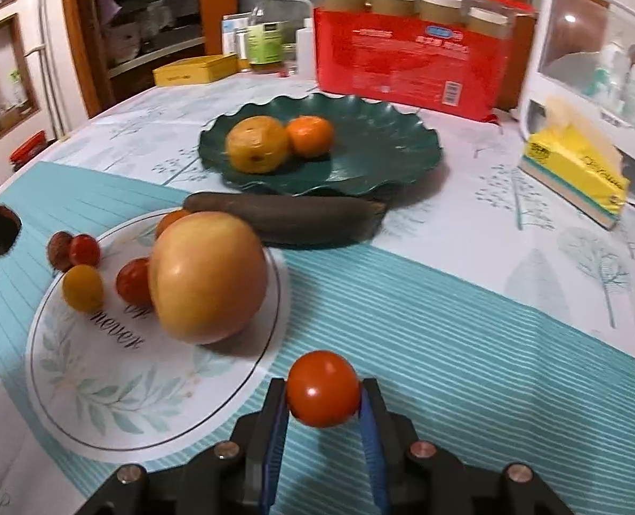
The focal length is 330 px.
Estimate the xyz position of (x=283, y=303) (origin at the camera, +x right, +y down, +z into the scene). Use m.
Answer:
(-0.020, 0.027, 0.190)

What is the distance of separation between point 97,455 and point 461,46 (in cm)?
55.7

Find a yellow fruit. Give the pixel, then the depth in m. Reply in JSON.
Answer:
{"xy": [258, 144], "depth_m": 0.256}

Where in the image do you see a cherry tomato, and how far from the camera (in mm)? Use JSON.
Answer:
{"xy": [323, 386], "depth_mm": 101}

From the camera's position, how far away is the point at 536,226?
0.818 ft

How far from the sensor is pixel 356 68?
1.426 ft

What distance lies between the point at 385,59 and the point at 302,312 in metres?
0.41

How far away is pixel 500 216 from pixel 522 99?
0.27 m

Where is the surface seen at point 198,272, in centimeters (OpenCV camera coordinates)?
(-4.9, 0.5, 12.6)

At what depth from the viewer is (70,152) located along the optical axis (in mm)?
409

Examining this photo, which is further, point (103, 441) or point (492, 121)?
point (492, 121)

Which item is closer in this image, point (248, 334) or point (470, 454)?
point (470, 454)

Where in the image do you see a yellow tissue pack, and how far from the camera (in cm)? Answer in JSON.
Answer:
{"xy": [578, 176], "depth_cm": 26.6}

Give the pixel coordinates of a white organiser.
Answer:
(615,86)

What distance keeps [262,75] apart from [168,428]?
0.67 metres

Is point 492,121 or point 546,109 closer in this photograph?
point 546,109

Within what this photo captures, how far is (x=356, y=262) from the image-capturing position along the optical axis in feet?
0.70

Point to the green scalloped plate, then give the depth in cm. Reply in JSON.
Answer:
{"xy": [375, 171], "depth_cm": 28.6}

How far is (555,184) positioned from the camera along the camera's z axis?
0.29 m

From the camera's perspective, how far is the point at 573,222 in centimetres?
26.1

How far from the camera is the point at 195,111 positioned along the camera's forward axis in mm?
452

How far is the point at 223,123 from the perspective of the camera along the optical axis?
34.0cm

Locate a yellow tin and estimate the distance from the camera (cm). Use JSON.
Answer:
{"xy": [194, 70], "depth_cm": 57.9}
